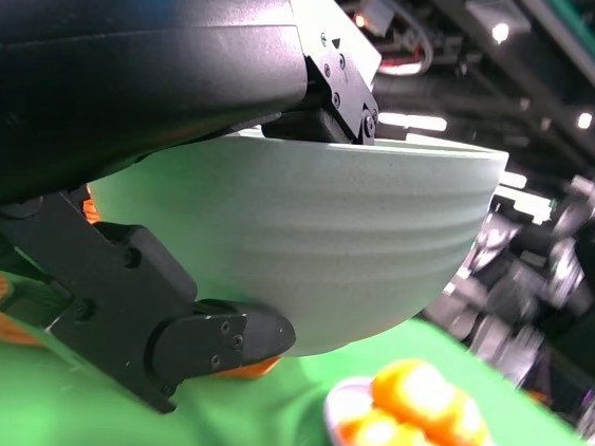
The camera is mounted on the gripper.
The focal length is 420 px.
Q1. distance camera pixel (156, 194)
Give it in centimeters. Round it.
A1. Close to 10 cm.

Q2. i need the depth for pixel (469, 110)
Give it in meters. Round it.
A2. About 5.08 m from the camera.

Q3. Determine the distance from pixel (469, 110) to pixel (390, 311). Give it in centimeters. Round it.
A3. roughly 558 cm

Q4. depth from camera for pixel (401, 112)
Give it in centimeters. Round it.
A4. Maybe 544 cm.

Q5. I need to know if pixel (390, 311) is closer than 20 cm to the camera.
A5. Yes.

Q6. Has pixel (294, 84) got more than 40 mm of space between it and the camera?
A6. Yes.

